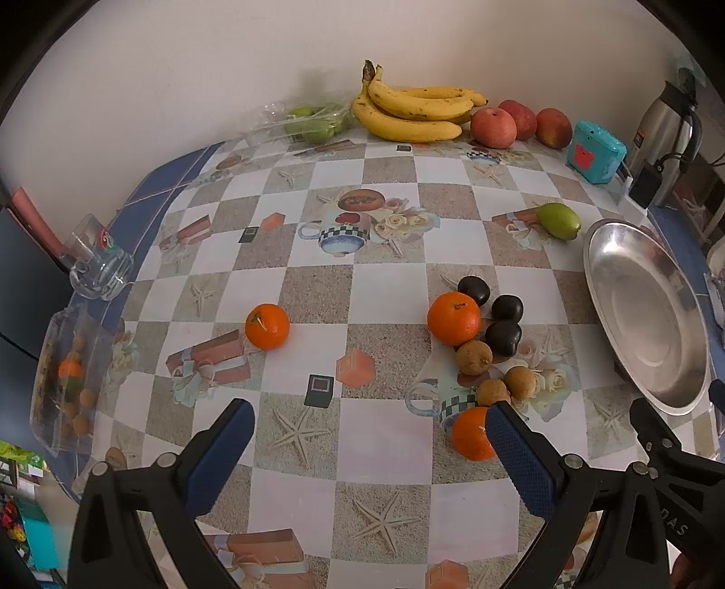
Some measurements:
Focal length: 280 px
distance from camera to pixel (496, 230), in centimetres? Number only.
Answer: 25.7
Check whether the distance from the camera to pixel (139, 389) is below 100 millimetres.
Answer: no
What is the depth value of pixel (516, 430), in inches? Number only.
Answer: 3.2
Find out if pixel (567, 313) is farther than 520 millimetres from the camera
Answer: no
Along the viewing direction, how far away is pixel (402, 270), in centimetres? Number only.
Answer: 24.4
